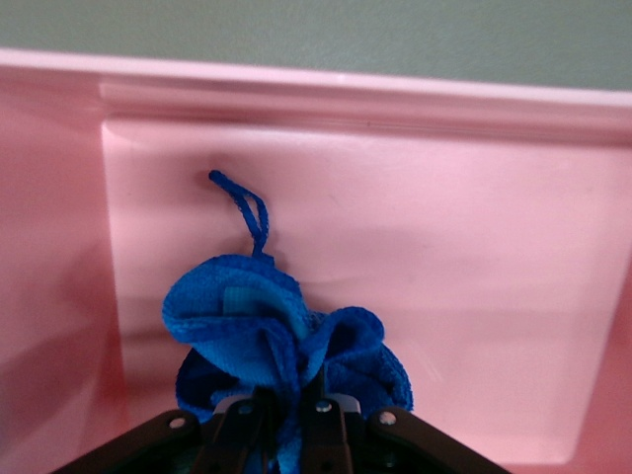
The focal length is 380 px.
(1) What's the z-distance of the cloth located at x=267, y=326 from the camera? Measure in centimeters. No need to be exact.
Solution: 13
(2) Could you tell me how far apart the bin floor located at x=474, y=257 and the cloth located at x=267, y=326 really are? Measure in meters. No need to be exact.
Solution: 0.13
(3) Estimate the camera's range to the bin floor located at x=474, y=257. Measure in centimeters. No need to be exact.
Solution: 21
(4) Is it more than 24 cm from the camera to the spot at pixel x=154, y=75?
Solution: No
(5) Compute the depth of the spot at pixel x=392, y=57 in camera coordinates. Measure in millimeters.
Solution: 179
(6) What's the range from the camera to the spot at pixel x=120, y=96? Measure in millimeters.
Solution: 145
